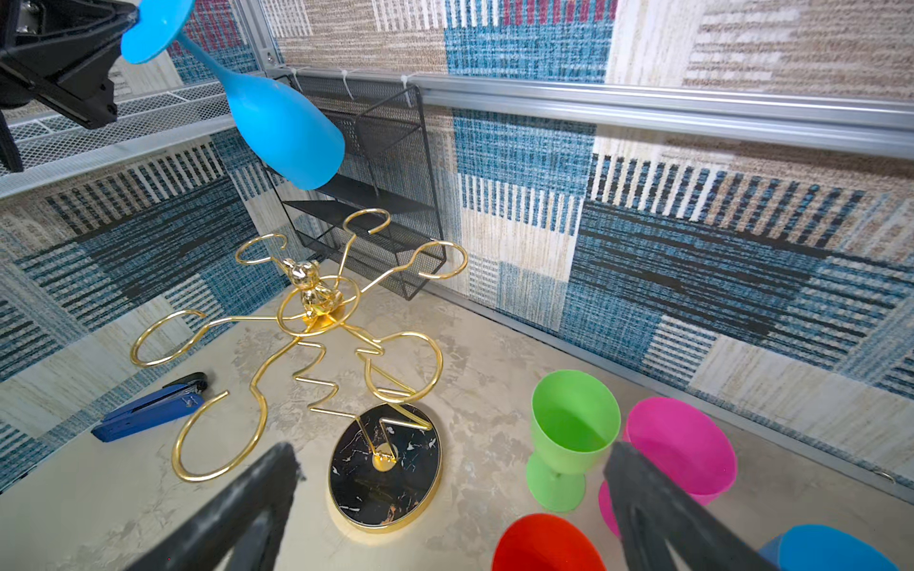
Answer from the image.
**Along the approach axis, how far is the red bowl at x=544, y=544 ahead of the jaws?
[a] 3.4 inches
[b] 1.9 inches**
[a] 3.4 inches

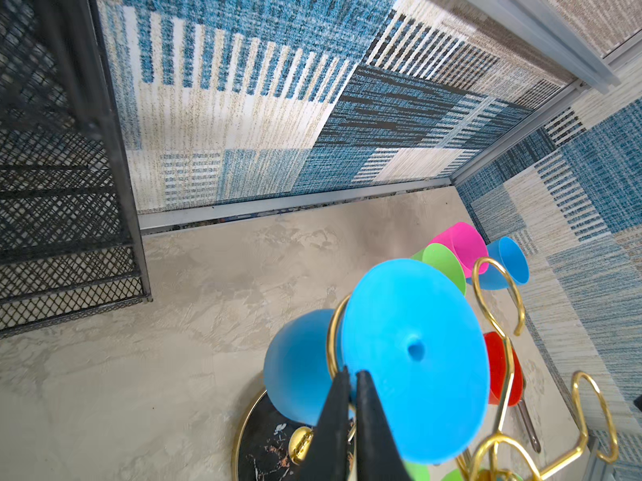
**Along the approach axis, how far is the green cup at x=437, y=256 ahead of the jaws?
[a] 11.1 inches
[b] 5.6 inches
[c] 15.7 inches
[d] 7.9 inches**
[a] 11.1 inches

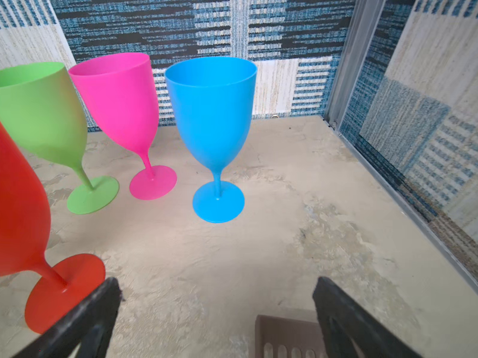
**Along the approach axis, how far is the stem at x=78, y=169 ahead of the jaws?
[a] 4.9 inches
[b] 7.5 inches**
[b] 7.5 inches

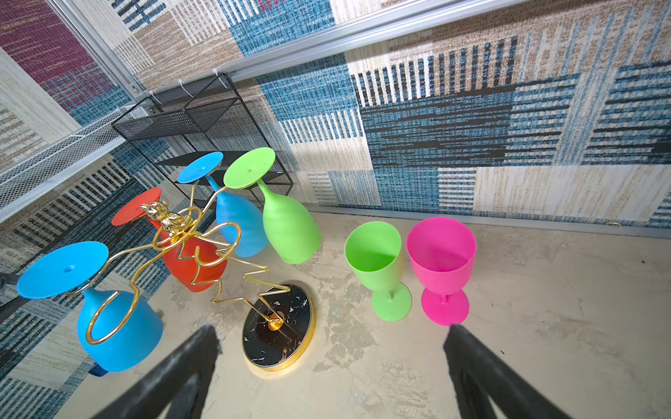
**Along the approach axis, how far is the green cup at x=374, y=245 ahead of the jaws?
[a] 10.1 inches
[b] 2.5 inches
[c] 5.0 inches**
[a] 10.1 inches

